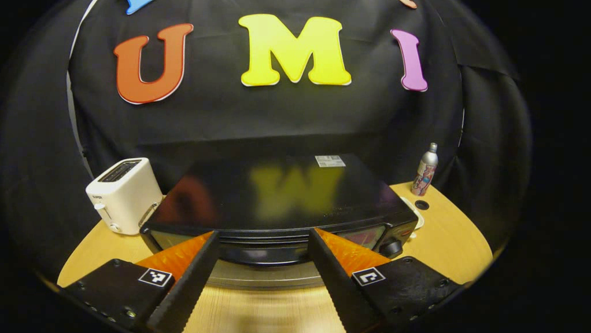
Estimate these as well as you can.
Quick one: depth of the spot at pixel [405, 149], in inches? Its depth is about 24.2 inches.
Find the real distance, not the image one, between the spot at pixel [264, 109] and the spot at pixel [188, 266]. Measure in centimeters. Estimated: 45.8 centimeters.
